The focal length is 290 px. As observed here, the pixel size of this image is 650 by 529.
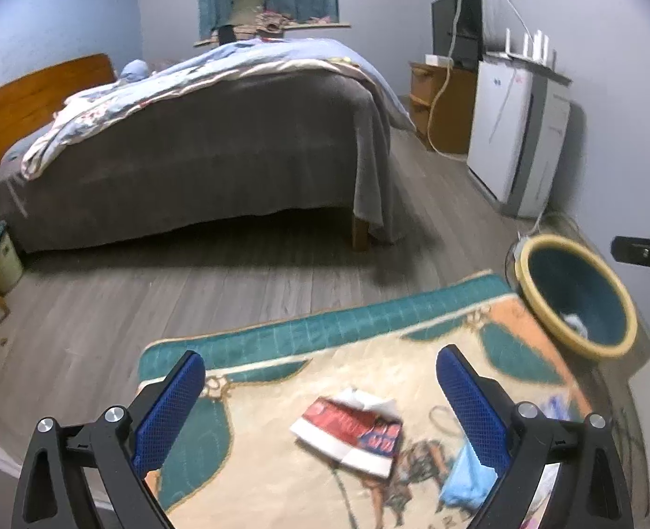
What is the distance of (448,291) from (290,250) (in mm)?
537

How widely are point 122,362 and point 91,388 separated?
116mm

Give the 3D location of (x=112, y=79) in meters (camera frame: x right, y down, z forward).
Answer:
(-1.897, -1.680, 1.666)

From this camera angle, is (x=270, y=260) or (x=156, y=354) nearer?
(x=156, y=354)

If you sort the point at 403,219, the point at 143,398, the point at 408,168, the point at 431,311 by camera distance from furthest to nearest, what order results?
the point at 408,168, the point at 403,219, the point at 431,311, the point at 143,398

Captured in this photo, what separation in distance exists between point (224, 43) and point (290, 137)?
103.68 inches

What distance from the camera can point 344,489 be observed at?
0.663 ft

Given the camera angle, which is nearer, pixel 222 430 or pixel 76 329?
pixel 222 430

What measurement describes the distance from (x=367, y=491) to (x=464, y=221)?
0.917m

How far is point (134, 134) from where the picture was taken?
23.55 inches

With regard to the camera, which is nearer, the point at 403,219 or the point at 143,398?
the point at 143,398

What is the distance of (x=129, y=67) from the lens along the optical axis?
1.170m

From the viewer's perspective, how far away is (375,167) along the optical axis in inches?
23.82

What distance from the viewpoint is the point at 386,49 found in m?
2.297

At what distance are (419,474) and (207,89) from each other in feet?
2.599

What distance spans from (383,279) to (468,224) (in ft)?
1.420

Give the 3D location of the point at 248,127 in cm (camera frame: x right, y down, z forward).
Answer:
(-17.6, -31.7, 60.1)

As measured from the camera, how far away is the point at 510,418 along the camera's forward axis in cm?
6.2

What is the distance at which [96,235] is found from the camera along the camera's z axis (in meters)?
0.785

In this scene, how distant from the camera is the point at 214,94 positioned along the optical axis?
562 millimetres

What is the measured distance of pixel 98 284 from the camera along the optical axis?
735mm

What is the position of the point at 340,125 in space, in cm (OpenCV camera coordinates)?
(3.5, -30.4, 58.1)

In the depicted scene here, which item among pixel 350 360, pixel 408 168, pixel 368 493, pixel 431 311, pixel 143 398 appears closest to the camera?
pixel 143 398
